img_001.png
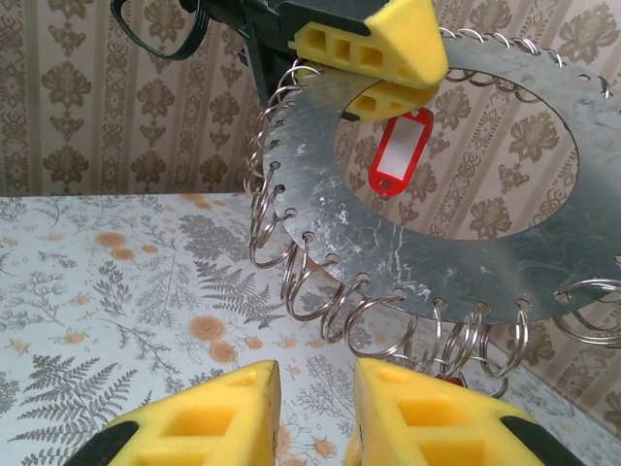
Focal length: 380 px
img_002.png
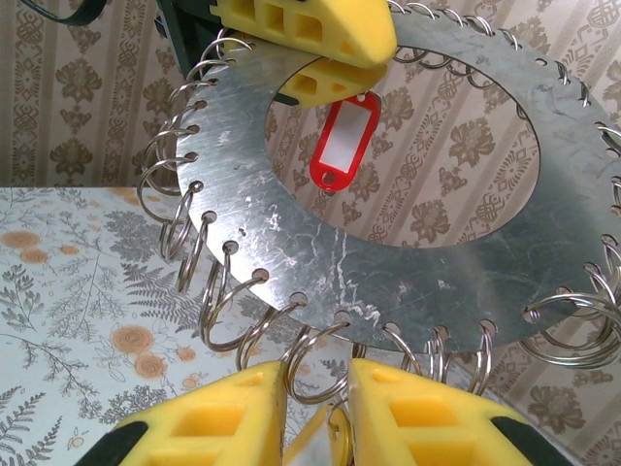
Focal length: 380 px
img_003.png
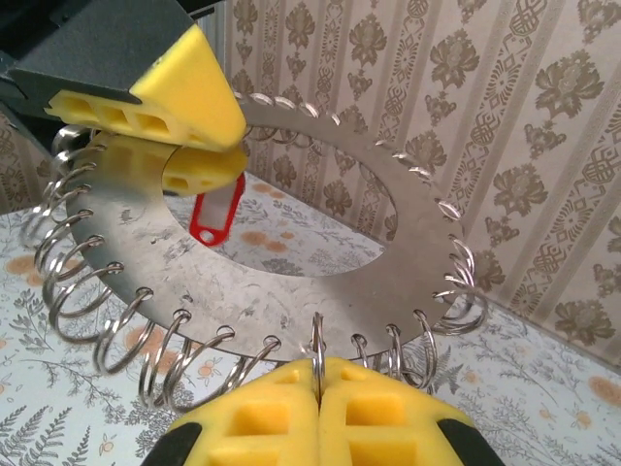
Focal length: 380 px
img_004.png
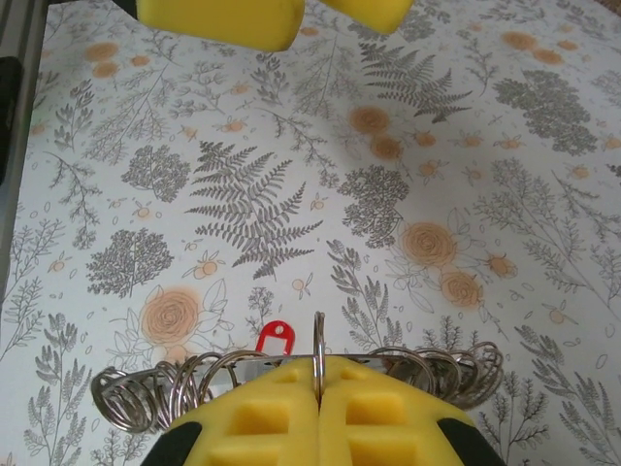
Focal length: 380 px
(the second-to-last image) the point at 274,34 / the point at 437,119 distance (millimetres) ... 354
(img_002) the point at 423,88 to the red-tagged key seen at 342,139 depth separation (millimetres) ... 432
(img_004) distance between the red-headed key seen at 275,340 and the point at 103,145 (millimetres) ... 254
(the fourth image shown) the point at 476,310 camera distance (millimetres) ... 260
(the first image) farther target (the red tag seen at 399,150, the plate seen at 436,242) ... red tag
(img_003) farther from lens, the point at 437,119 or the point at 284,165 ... point at 284,165
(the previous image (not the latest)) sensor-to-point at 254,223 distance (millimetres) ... 645
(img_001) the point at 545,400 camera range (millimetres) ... 494
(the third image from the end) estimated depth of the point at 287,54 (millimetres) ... 137
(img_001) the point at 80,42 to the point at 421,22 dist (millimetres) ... 634
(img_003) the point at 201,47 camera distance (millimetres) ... 126
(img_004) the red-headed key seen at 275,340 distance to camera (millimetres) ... 249
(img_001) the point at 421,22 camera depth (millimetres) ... 149
